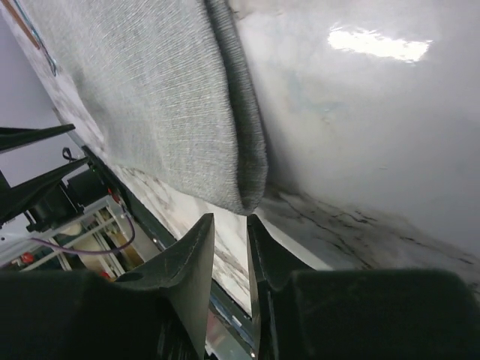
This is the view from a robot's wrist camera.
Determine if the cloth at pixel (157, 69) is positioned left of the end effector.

yes

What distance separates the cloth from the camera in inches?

6

